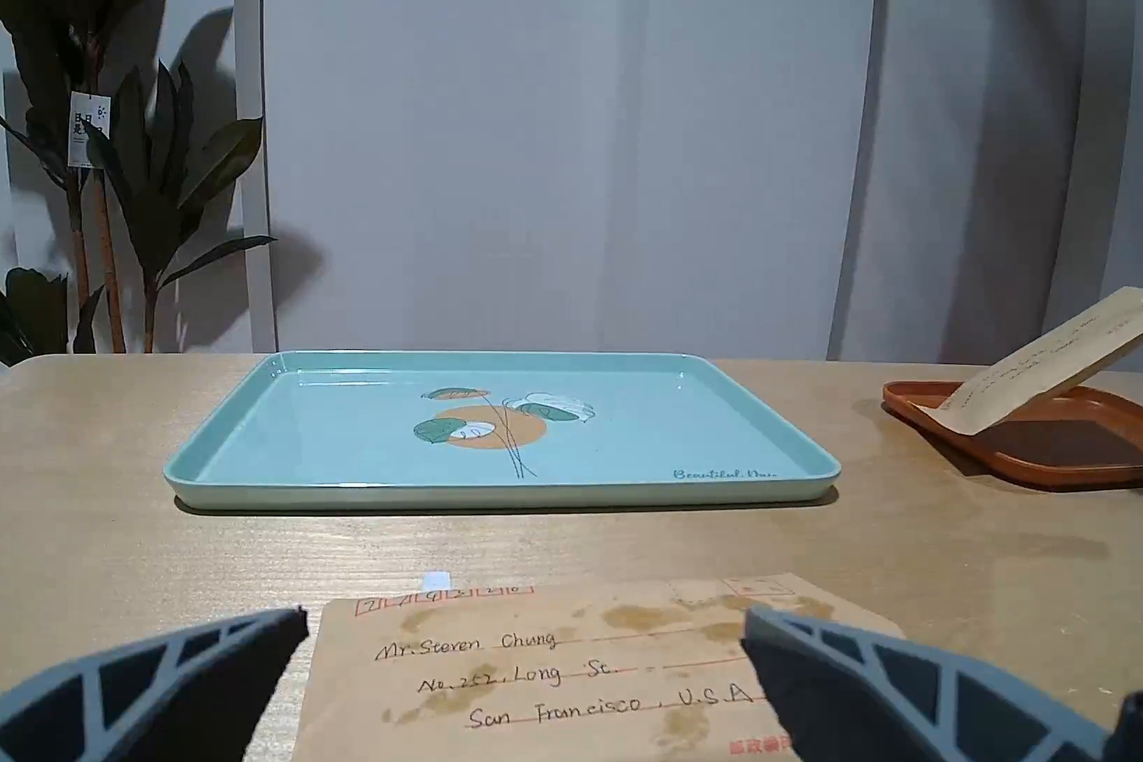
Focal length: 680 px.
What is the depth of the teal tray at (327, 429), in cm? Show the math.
Real span ≈ 34.5 cm
Edge pixels: (196, 430), (799, 430)
Span in pixels = 799 - 196 = 603 px
Distance from the camera = focal length × real span / span in pixels = 680 × 34.5 / 603 = 38.9 cm
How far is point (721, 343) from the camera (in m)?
1.55
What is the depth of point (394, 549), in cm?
28.5
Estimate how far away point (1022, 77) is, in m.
1.59
